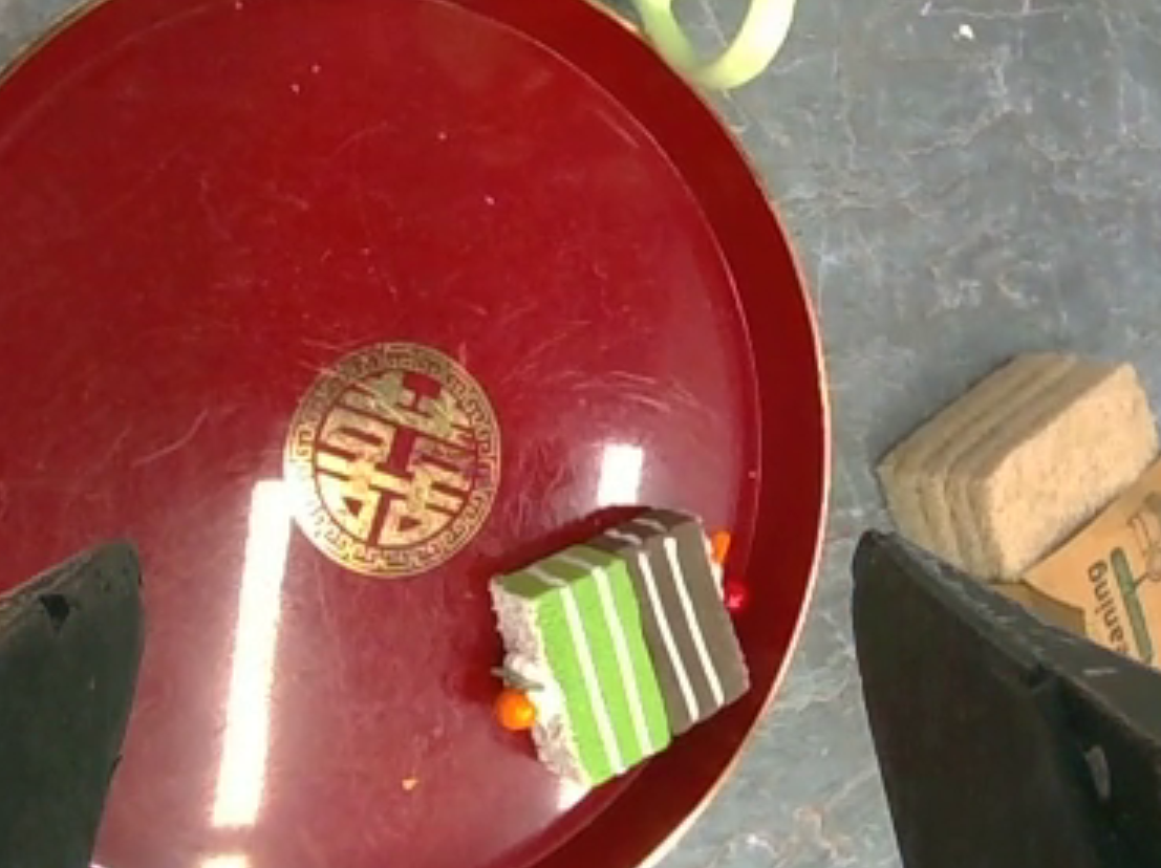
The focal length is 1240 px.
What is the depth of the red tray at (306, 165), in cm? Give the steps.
True size ~ 29.8 cm
Edge pixels: (31, 48), (657, 852)
Apparent size = sqrt((657 - 31)**2 + (852 - 48)**2) = 1019 px
Depth = focal length * true size / apparent size = 1240 * 29.8 / 1019 = 36.3 cm
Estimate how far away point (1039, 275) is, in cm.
51.7
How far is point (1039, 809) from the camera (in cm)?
9.5
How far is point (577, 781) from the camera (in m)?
0.378
